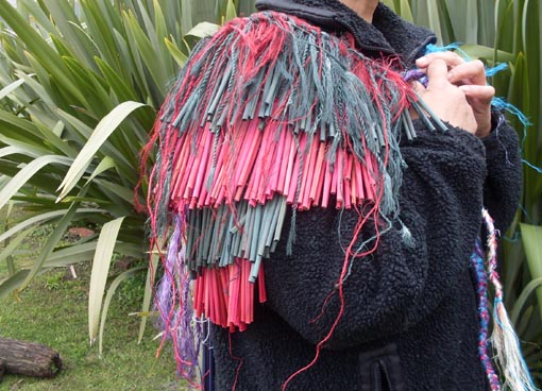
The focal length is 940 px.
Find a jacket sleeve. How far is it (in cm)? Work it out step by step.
Pixel: (393, 260)
Edges: (291, 326), (489, 141)
Apparent size = √((489 − 291)² + (326 − 141)²) = 271 px
Physical size ≈ 35.0 cm
Distance = focal length × physical size ÷ apparent size = 940 × 35.0 ÷ 271 = 121.4 cm
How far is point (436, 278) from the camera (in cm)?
123.7
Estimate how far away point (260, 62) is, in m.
1.231
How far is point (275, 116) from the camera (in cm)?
120.9
